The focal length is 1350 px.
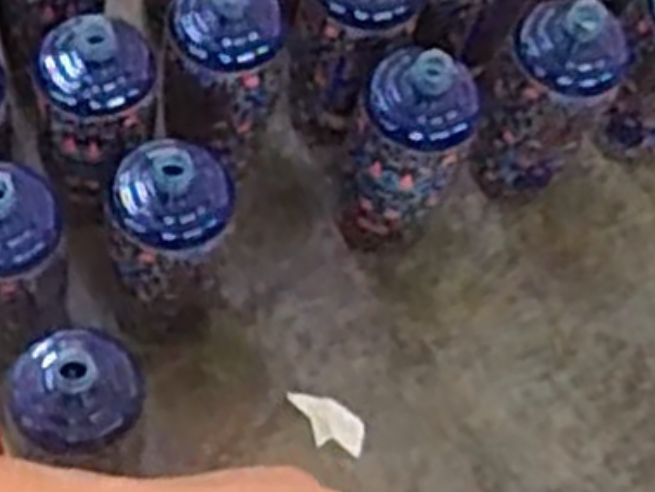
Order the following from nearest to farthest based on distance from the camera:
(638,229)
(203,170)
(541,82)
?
1. (203,170)
2. (541,82)
3. (638,229)

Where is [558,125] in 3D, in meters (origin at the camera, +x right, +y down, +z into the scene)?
(0.163, -0.085, 0.975)

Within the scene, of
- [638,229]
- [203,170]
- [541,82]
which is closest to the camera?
[203,170]

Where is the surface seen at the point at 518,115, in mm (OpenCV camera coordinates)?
(135, -92, 972)

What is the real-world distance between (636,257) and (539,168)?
0.367 feet

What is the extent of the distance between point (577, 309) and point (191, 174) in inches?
13.81

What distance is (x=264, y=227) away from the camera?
1012mm

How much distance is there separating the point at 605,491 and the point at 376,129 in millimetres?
307

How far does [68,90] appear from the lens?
0.875m

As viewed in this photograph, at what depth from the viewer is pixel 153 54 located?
0.908 metres

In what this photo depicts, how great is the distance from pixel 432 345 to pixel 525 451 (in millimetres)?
102

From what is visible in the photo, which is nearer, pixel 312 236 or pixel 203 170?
pixel 203 170

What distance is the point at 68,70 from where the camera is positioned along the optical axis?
0.871 metres

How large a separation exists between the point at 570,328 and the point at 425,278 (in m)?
0.115

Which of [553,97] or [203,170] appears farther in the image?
[553,97]

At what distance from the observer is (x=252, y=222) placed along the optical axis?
1010 mm

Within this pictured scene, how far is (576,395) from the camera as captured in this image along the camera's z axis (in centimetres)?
100.3

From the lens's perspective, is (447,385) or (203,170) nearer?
(203,170)

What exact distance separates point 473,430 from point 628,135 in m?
0.262

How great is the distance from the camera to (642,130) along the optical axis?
104.8 cm

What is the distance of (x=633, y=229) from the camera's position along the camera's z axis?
1.081 meters

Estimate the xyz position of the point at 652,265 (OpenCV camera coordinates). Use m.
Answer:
(0.251, 0.016, 1.068)

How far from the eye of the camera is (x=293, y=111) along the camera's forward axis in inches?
41.66
